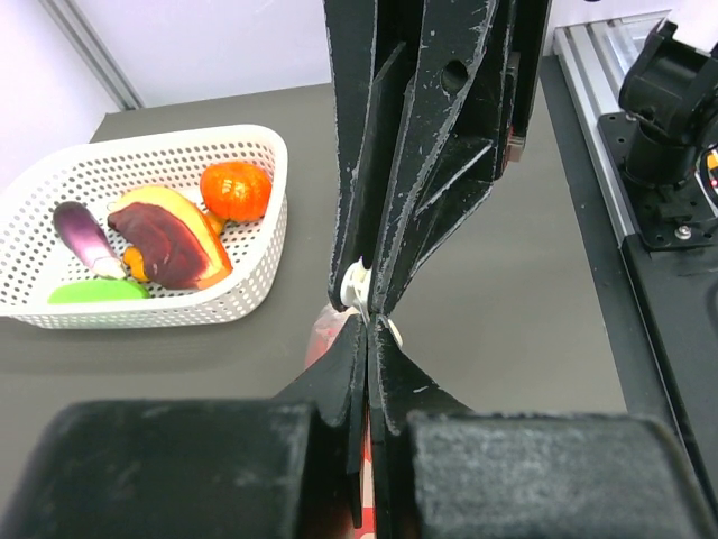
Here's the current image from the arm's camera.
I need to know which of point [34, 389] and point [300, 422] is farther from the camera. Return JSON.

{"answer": "point [34, 389]"}

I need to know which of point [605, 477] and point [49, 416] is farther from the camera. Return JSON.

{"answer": "point [49, 416]"}

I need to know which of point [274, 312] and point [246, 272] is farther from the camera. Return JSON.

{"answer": "point [274, 312]"}

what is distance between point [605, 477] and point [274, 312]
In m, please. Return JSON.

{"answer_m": 0.445}

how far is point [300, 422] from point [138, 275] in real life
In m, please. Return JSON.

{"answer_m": 0.509}

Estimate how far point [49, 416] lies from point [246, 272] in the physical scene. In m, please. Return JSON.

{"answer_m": 0.262}

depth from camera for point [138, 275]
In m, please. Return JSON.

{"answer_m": 0.482}

